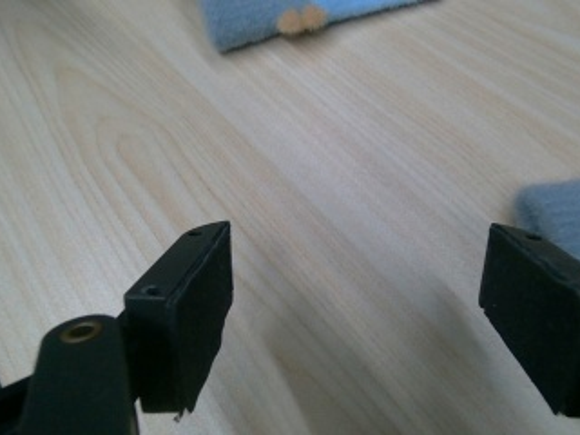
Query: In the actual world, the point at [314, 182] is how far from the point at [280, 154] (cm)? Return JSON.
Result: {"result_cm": 1.7}
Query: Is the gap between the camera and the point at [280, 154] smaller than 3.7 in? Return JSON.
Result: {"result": false}
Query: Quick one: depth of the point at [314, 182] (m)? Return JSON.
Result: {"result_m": 0.136}
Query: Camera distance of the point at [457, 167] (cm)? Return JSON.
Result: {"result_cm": 13.1}
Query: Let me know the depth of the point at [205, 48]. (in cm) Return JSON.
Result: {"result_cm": 17.0}
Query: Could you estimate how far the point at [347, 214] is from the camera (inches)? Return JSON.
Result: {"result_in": 5.1}
